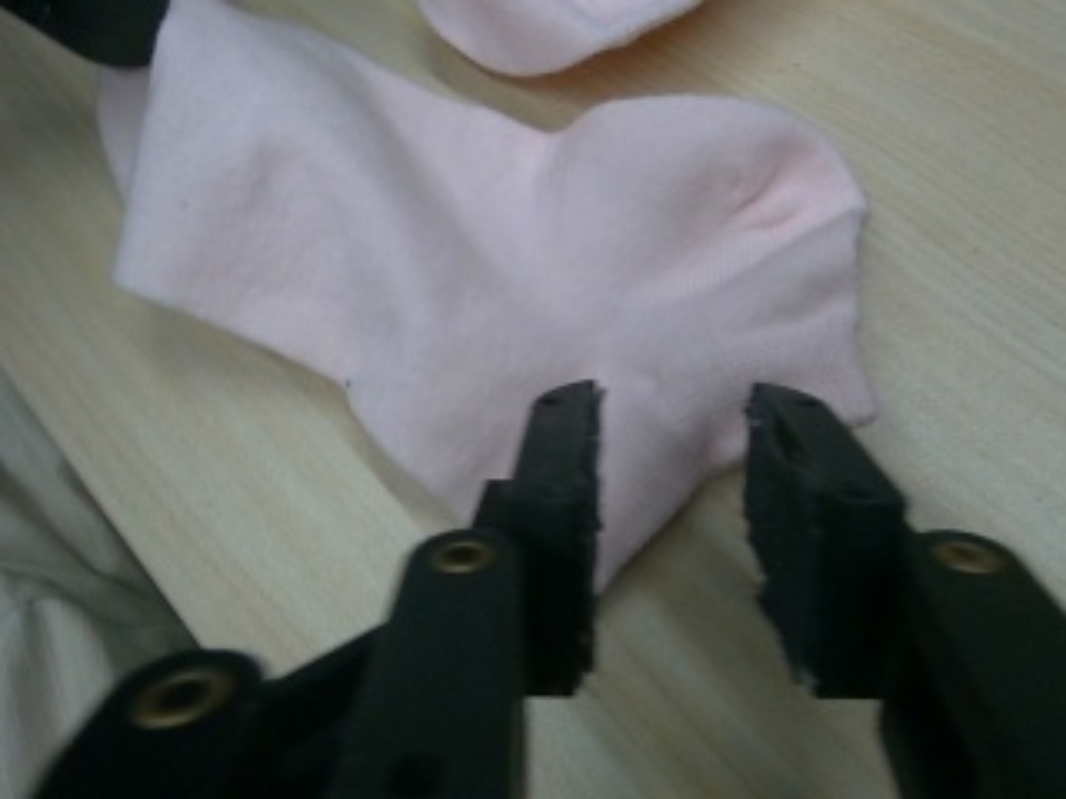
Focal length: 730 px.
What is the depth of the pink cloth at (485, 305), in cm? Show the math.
Physical size ≈ 13.6 cm
Edge pixels: (125, 237), (862, 377)
Size in pixels = √((862 - 125)² + (377 - 237)²) = 750 px
Distance = focal length · physical size / size in pixels = 730 · 13.6 / 750 = 13.2 cm
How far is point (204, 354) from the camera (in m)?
0.150
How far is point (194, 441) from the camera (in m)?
0.144
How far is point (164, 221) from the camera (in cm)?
13.1
